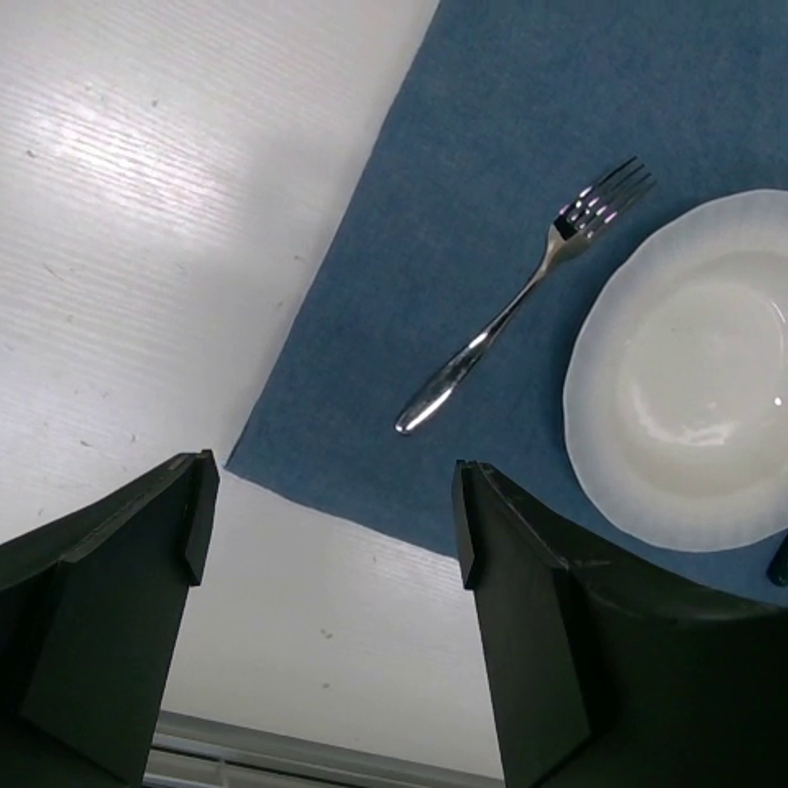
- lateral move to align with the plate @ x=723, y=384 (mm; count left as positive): -227
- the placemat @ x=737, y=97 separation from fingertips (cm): 33.7
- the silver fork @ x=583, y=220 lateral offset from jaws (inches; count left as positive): -5.0
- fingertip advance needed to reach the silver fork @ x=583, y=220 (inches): 8.5
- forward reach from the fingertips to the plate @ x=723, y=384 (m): 0.173
